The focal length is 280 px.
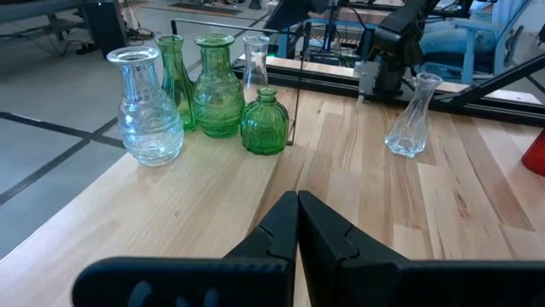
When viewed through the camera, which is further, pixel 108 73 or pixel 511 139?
pixel 108 73

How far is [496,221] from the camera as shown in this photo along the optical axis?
363 millimetres

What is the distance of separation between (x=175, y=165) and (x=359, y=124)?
358 millimetres

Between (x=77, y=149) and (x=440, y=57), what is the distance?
2.563 metres

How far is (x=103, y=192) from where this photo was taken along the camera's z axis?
1.023 feet

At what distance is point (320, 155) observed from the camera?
0.460 m

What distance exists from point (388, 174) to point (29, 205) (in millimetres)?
1782

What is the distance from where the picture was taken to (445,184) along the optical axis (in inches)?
16.43

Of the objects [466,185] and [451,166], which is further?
[451,166]

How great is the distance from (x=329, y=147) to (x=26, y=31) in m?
4.021

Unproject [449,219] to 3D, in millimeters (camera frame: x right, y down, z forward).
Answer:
(232, 84, 363)

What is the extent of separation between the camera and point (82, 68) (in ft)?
9.396

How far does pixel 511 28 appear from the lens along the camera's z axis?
1.685 metres

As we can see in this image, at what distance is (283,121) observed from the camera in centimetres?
37.1

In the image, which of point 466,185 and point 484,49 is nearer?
point 466,185

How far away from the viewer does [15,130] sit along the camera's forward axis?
6.373 feet

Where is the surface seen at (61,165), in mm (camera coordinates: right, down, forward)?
(-1308, 59, 1679)
